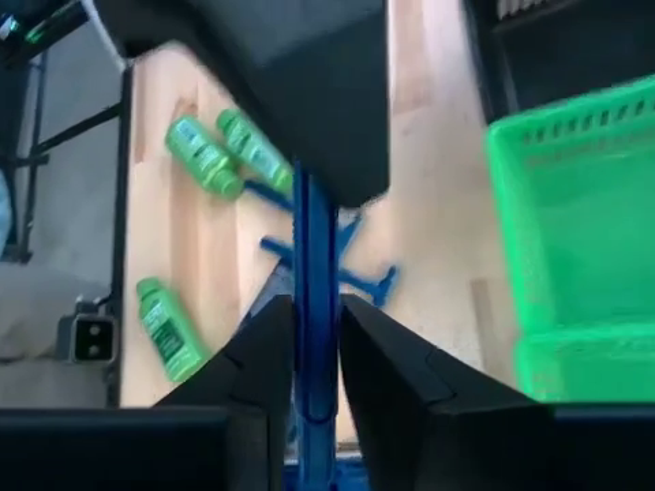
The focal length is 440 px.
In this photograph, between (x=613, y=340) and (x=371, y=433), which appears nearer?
(x=371, y=433)

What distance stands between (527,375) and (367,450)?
15.2cm

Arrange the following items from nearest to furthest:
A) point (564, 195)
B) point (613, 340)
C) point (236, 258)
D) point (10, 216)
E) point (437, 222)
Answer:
1. point (613, 340)
2. point (564, 195)
3. point (437, 222)
4. point (236, 258)
5. point (10, 216)

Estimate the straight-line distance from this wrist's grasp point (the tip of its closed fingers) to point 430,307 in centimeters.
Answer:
19.8

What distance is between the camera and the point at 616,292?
0.832ft

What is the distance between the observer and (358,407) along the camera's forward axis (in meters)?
0.090

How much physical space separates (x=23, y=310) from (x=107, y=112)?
1400 millimetres

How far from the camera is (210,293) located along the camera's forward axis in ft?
1.228

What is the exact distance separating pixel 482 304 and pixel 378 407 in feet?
0.722

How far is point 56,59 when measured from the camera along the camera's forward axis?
2242 millimetres

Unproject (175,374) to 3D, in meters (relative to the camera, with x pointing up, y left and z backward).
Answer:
(-0.102, 0.121, -0.343)

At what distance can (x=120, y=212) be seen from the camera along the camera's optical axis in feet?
1.475

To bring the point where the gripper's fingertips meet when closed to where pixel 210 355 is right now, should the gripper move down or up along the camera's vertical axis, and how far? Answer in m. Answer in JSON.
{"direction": "down", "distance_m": 0.072}

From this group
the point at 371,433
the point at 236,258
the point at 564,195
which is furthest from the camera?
the point at 236,258

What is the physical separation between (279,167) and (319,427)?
26.5 cm

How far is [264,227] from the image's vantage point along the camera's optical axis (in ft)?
1.195

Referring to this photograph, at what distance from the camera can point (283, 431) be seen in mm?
77

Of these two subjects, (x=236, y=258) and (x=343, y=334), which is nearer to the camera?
(x=343, y=334)

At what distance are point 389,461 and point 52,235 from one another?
223.9cm

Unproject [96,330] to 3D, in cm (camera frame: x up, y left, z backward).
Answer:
(-7.7, 20.7, -38.0)

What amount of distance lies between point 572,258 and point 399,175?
0.390ft

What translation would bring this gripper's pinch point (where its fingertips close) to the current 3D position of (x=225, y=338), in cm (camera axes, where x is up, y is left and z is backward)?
(-5.8, 8.3, -24.9)

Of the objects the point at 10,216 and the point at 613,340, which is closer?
the point at 613,340

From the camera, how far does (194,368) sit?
13.55 inches

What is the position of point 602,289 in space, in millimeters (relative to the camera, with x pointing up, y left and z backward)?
(-24, -148, -257)

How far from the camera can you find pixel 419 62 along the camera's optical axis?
333 mm

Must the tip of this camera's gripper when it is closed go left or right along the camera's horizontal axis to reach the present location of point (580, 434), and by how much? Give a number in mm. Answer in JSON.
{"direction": "right", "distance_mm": 21}
